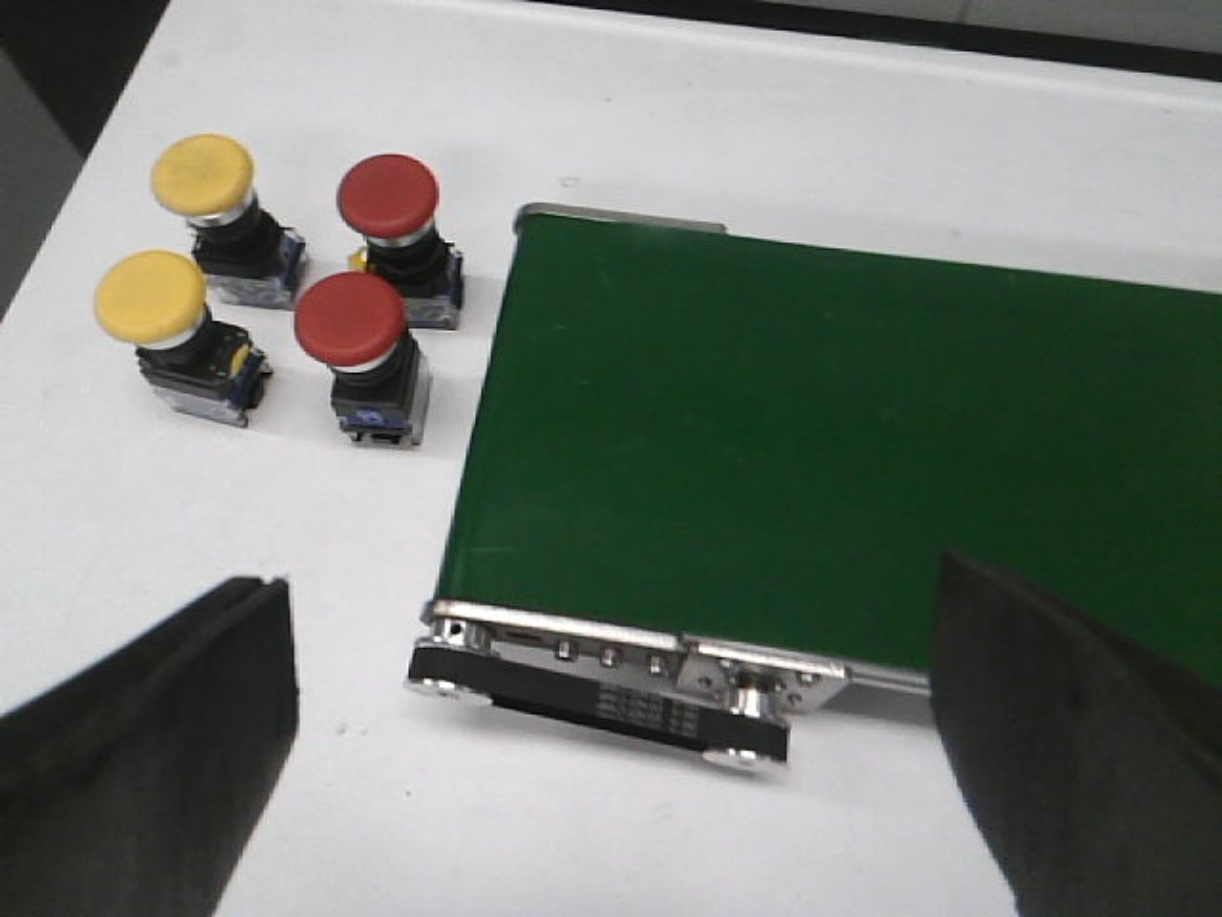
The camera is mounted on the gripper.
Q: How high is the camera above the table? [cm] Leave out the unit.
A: 35.7
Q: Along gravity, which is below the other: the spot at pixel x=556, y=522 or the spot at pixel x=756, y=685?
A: spot at pixel x=756, y=685
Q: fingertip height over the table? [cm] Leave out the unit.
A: 23.8
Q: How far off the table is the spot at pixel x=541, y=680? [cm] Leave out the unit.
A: 6.4
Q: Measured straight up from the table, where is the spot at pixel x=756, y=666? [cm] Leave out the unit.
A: 6.4
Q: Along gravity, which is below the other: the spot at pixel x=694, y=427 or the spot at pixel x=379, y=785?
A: spot at pixel x=379, y=785
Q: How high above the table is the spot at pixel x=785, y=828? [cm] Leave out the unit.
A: 0.0
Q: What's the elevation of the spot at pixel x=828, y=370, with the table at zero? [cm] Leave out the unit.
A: 7.0
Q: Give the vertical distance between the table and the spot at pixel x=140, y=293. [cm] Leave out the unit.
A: 7.4
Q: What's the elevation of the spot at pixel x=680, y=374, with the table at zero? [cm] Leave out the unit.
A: 6.9
